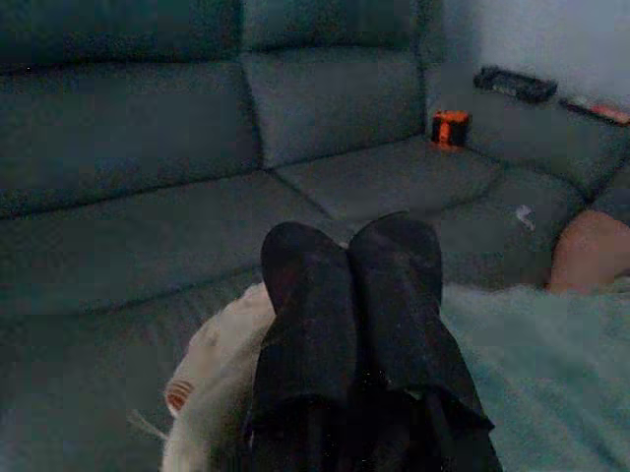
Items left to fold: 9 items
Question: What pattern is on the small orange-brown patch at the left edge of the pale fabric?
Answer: Stripes

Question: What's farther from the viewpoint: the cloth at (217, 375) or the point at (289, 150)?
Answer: The point at (289, 150) sits farther back.

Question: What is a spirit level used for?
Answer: It is used to check whether a surface is perfectly horizontal or vertical.

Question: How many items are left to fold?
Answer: 9 items

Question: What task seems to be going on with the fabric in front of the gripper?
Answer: Handling or tidying fabric on a sofa

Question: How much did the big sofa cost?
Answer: I can't tell the sofa's price from a photo.

